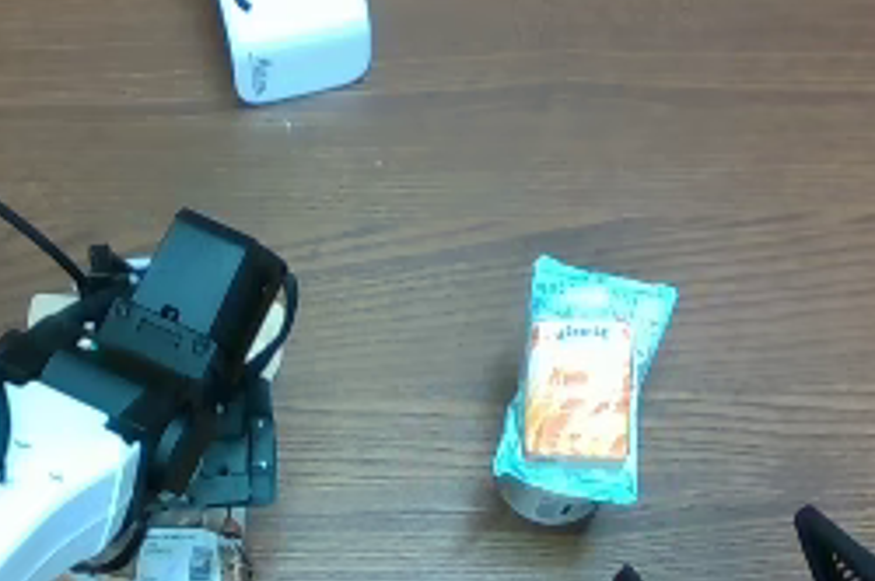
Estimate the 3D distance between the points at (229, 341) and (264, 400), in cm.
13.0
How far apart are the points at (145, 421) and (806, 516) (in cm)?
34.2
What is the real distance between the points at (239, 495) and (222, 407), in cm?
4.4
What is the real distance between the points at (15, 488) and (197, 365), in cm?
14.4
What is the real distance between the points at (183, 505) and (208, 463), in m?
0.024
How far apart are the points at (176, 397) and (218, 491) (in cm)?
18.4
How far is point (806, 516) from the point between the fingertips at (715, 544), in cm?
4.8
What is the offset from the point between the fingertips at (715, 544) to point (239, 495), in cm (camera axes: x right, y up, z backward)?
-22.4, 2.1, -4.8
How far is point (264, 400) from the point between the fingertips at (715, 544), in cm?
23.6
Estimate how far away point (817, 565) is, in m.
0.760
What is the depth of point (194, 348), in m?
0.671
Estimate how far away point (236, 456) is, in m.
0.796
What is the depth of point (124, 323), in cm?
67.6
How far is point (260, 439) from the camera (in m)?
0.817
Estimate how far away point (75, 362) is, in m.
0.611
